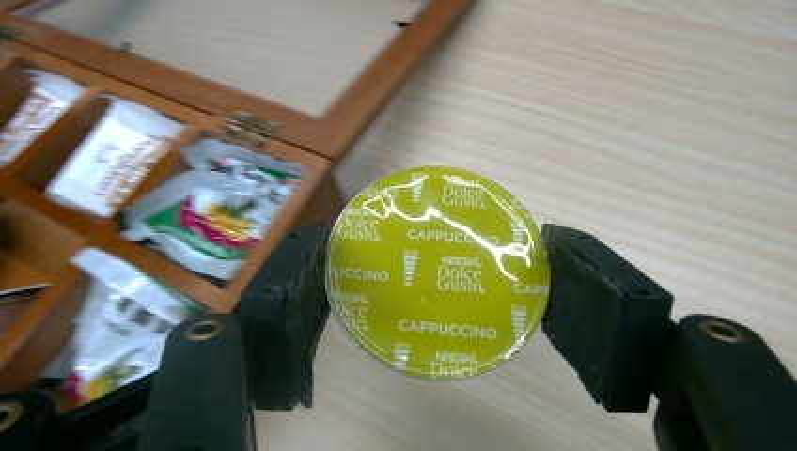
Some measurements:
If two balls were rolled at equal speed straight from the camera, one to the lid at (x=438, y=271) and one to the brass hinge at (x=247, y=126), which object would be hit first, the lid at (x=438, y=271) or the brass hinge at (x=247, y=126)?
the lid
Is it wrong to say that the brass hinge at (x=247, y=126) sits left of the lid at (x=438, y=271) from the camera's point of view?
no
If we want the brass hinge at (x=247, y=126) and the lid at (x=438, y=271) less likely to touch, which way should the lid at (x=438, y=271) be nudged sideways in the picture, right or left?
right
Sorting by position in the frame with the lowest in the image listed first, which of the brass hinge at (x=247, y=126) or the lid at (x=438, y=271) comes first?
the lid
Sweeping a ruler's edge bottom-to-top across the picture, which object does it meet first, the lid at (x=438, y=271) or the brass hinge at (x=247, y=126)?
the lid
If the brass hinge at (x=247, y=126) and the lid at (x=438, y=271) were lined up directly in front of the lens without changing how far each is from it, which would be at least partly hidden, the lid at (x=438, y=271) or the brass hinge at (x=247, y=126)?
the brass hinge
